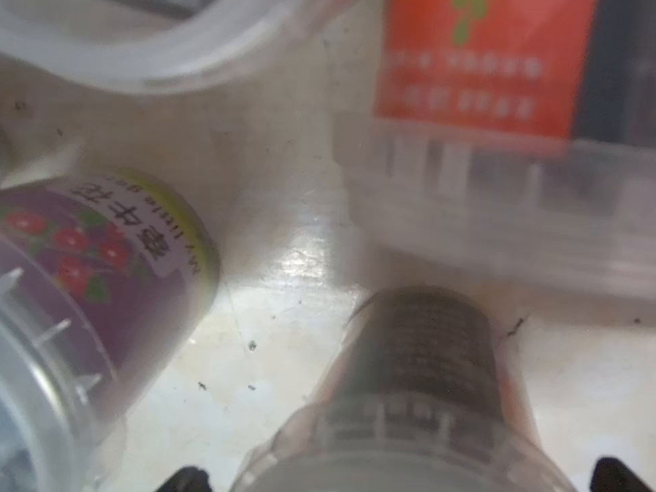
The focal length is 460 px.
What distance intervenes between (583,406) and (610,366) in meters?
0.015

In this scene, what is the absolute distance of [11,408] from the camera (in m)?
0.081

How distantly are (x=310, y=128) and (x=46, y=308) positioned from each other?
6.5cm

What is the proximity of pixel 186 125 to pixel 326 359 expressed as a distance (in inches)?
2.88

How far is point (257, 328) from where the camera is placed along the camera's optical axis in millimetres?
145

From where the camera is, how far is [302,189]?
12.4 cm

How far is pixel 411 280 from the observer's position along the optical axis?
12.4cm

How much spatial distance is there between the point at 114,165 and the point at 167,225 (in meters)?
0.029

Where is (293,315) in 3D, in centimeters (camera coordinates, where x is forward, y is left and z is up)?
(13.9, 0.9, -1.9)

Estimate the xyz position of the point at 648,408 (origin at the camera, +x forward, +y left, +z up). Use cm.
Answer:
(11.7, -9.2, -4.3)

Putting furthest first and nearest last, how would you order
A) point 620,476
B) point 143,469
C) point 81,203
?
1. point 143,469
2. point 81,203
3. point 620,476

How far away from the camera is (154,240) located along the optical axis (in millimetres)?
117

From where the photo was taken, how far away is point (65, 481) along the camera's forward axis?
0.088 m

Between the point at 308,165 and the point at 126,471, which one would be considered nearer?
the point at 308,165

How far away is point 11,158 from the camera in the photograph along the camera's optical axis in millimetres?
146

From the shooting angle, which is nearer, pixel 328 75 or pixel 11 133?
pixel 328 75

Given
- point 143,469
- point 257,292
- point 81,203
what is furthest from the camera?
point 143,469

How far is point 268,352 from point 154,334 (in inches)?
1.73

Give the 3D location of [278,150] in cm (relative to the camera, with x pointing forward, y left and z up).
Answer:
(12.2, 1.2, 2.3)

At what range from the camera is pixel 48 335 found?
0.085 meters

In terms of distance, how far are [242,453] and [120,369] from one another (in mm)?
82

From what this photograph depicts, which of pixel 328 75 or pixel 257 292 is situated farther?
pixel 257 292

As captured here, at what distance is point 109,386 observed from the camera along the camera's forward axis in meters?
0.094
